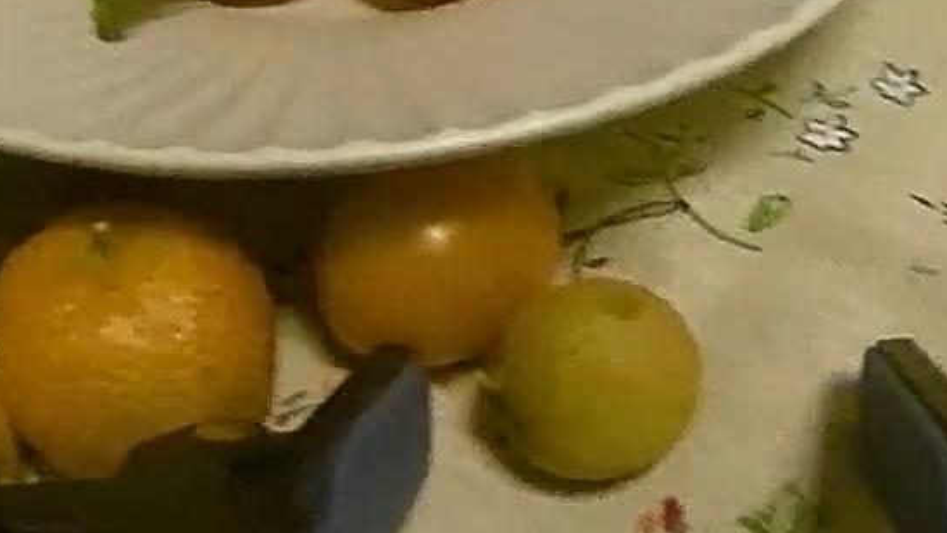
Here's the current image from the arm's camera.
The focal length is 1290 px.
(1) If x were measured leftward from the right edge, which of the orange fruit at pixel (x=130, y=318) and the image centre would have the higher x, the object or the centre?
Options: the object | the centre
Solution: the object
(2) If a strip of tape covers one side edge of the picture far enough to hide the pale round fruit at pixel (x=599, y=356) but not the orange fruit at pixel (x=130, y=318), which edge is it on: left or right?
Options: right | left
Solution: right
